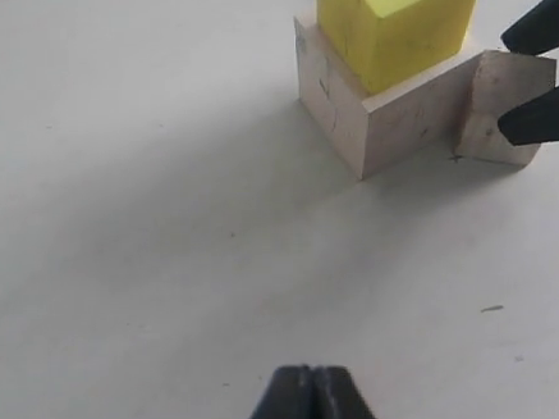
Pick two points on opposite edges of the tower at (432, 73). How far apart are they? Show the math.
Actual size ~ 15.7 cm
Opposite edges: (298, 73), (554, 73)
Size in the image = 554 - 298 = 256 px
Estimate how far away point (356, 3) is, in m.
0.31
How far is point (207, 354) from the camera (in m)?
0.37
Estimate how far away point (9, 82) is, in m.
0.45
